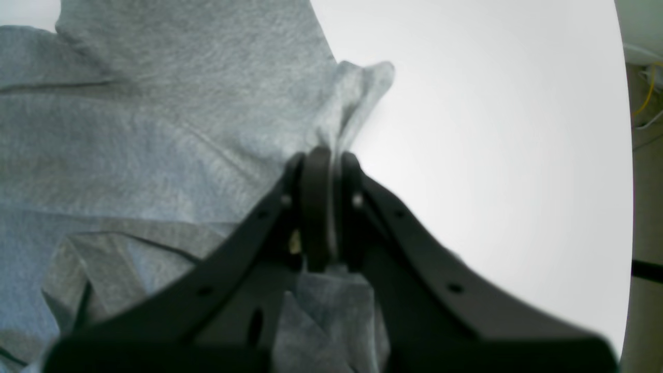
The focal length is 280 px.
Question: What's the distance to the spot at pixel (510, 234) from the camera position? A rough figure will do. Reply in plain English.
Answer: Estimated at 201 millimeters.

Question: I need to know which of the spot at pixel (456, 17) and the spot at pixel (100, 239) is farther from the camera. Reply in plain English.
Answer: The farther one is the spot at pixel (456, 17).

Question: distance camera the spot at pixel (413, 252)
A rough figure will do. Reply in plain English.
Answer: About 69 millimeters from the camera.

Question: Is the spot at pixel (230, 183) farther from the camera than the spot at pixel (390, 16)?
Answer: no

